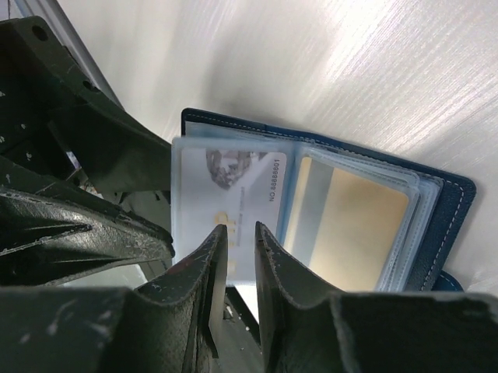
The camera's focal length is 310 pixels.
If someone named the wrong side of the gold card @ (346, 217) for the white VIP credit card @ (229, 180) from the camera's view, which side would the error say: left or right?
Right.
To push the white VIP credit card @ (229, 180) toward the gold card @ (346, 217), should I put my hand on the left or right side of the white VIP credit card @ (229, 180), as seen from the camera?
Left.
